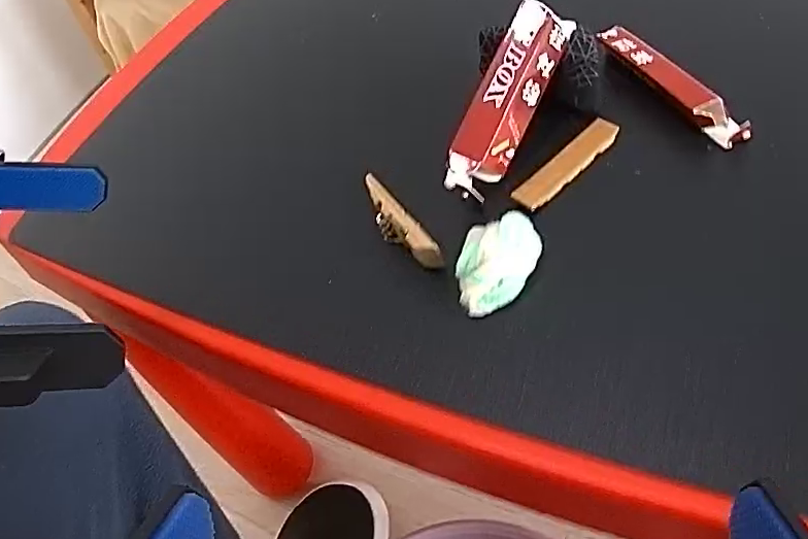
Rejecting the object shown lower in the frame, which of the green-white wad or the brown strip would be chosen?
the brown strip
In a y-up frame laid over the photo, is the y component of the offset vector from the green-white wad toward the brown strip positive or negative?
positive
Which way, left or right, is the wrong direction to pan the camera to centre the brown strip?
left
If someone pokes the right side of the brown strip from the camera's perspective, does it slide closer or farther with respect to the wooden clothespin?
closer
